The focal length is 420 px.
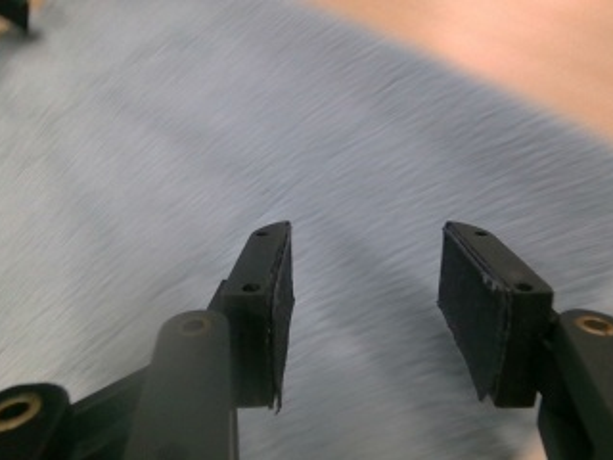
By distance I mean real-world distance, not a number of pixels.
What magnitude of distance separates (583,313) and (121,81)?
25.2cm

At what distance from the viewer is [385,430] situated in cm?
12.4

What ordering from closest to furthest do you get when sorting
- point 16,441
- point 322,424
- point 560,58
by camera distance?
point 16,441, point 322,424, point 560,58

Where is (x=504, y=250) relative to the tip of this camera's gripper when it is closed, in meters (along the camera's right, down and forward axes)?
(0.025, -0.002, -0.028)

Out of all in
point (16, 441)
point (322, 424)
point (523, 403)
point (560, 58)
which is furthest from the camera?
point (560, 58)

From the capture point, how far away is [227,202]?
18.0 centimetres

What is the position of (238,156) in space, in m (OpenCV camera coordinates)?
(-0.030, -0.033, 0.190)

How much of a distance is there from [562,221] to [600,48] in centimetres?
10.0

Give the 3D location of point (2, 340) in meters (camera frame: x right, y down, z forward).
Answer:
(-0.121, 0.044, 0.172)

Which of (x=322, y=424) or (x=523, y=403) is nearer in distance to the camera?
(x=523, y=403)

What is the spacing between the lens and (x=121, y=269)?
0.570 feet

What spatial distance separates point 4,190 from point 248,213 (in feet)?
0.45

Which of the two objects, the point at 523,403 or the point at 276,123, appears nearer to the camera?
the point at 523,403

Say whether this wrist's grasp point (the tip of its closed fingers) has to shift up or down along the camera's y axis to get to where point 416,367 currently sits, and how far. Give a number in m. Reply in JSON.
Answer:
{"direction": "down", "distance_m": 0.036}

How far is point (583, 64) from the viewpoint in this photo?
7.07 inches

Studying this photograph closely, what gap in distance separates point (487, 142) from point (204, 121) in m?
0.13

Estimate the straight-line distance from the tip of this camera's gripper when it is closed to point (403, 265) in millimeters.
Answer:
36

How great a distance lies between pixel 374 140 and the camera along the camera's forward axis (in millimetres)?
178

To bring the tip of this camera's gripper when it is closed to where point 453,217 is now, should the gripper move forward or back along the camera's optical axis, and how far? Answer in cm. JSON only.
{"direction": "forward", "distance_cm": 4.1}

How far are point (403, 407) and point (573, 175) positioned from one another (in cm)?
10.4

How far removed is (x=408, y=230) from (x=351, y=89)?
0.08 metres

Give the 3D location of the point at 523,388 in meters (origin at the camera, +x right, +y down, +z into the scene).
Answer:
(0.039, 0.028, 0.072)

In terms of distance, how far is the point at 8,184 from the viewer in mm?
221

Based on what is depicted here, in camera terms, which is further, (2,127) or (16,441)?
(2,127)

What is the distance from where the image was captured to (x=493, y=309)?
0.07m

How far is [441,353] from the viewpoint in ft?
0.39

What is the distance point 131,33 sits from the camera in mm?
264
